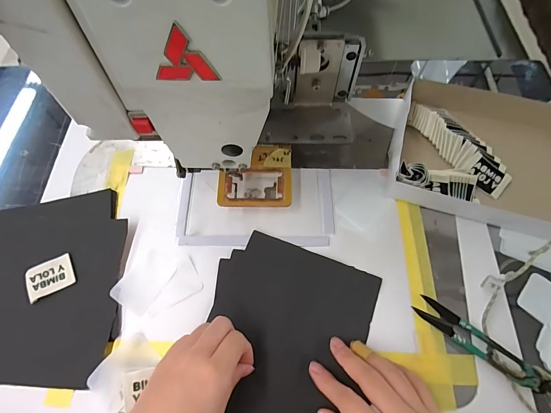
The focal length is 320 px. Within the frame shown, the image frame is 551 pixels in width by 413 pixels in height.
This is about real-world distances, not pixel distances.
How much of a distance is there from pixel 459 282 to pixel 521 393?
3.88 inches

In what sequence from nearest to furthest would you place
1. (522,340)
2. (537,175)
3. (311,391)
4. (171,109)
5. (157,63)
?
1. (157,63)
2. (171,109)
3. (311,391)
4. (522,340)
5. (537,175)

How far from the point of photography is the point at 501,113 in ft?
1.465

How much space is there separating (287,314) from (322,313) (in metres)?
0.035

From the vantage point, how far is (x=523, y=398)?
28.6 centimetres

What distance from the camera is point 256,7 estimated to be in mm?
162

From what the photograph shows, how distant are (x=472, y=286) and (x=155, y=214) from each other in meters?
0.338

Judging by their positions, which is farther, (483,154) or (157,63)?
(483,154)

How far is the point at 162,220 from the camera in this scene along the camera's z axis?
35.8cm

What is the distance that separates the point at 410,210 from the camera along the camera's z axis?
0.363 metres

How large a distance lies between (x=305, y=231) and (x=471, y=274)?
0.554 ft

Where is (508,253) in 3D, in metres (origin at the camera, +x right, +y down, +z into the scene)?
(0.235, 0.048, 0.341)

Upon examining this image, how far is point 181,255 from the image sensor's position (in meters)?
0.339

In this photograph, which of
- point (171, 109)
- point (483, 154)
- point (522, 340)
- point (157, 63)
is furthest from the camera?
point (483, 154)

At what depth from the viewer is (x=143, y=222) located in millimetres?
358

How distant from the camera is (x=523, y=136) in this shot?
43.3cm

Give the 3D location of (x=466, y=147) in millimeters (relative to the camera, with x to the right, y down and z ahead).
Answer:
(219, -68, 385)

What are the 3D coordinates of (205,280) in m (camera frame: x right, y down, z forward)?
(-0.072, 0.076, 0.327)

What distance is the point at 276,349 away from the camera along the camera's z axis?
294 millimetres

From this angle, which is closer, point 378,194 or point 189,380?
point 189,380

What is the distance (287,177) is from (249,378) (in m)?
0.201

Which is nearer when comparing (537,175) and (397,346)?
(397,346)

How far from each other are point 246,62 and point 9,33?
137 mm
